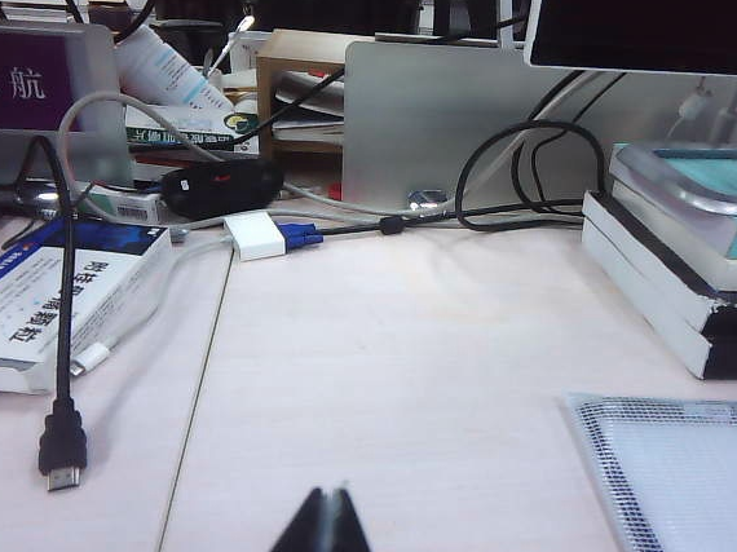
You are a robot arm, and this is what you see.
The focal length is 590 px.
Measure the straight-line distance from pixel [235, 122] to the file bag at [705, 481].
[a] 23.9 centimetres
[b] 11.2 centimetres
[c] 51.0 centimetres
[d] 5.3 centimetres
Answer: c
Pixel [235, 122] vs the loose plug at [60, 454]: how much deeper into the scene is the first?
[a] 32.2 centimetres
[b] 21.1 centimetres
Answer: a
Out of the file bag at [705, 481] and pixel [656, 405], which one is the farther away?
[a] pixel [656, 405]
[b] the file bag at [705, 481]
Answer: a
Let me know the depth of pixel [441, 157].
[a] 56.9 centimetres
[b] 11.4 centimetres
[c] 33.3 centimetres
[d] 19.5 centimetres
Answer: a
